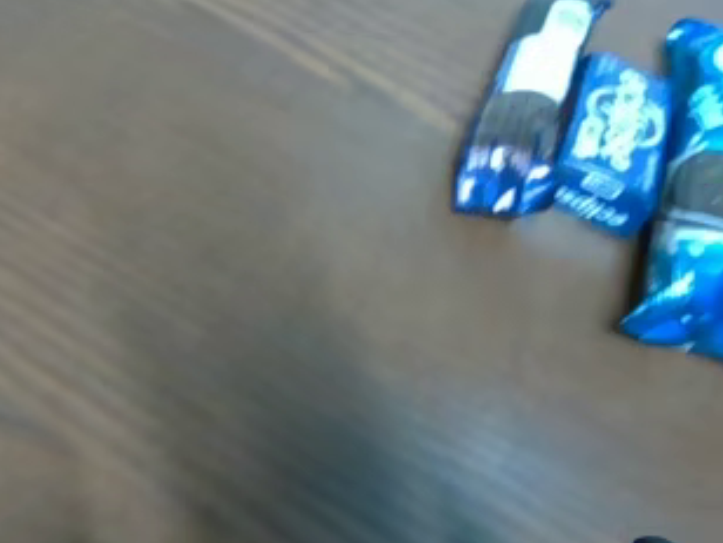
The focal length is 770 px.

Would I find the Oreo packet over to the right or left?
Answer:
Right
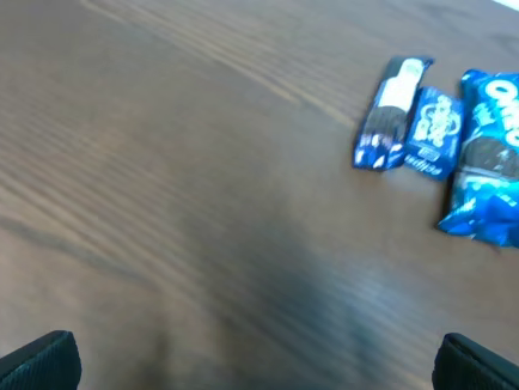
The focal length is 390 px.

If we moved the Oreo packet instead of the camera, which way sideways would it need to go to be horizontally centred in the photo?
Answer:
Left
